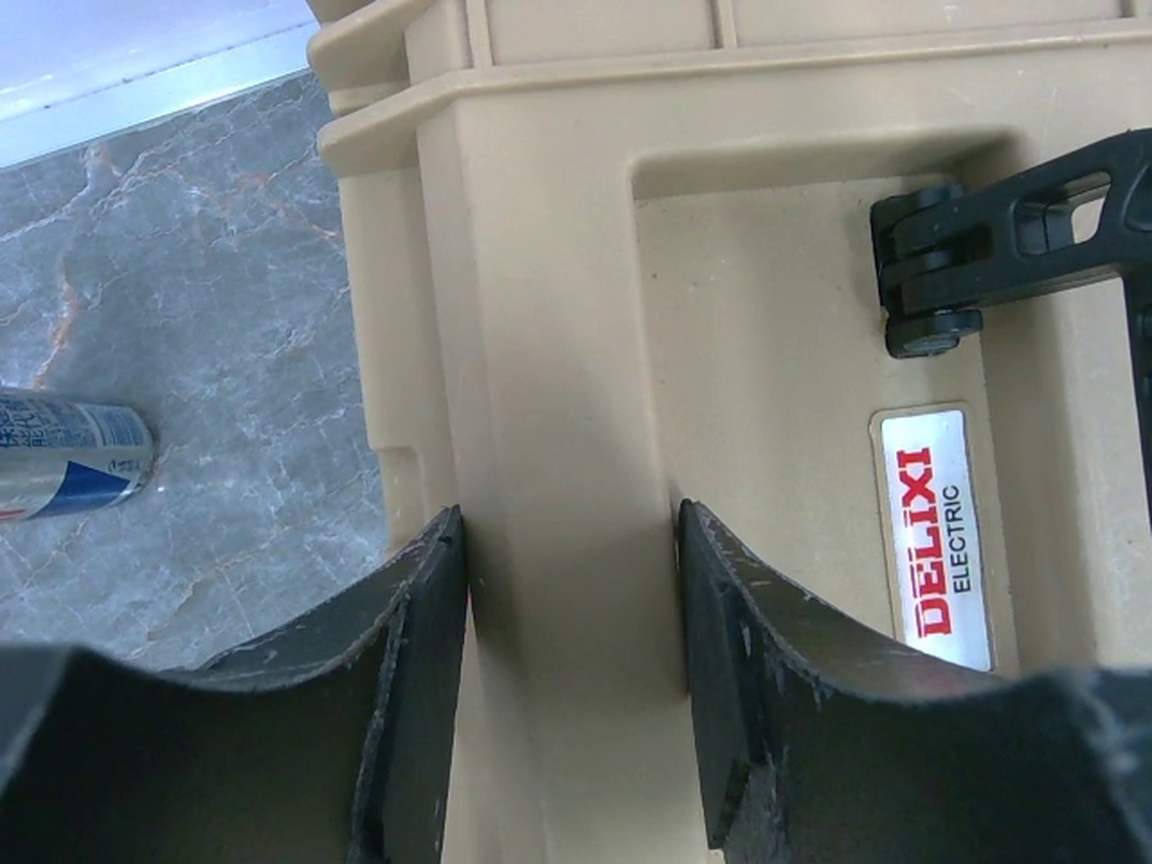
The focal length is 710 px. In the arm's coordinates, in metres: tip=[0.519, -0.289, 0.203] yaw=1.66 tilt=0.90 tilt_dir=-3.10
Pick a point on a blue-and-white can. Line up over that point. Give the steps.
Blue-and-white can: at (74, 458)
Where the gripper would land: (577, 526)
Gap right in the image ≈ -0.192 m
Gap up in the image ≈ 0.014 m
Image right, in the arm's axes = (cos(yaw), sin(yaw)) = (cos(1.66), sin(1.66)) = (-0.089, 0.996)
Image up, in the arm's axes = (-sin(yaw), cos(yaw)) = (-0.996, -0.089)
Move = gap right · image right + gap up · image up = -0.192 · (-0.089, 0.996) + 0.014 · (-0.996, -0.089) = (0.003, -0.192) m
Goal = tip + move = (0.519, -0.289) + (0.003, -0.192) = (0.522, -0.481) m
Distance to move = √(0.003² + (-0.192)²) = 0.192 m
Lined up before moving (within 0.02 m)? 0.192 ≥ 0.02, so no
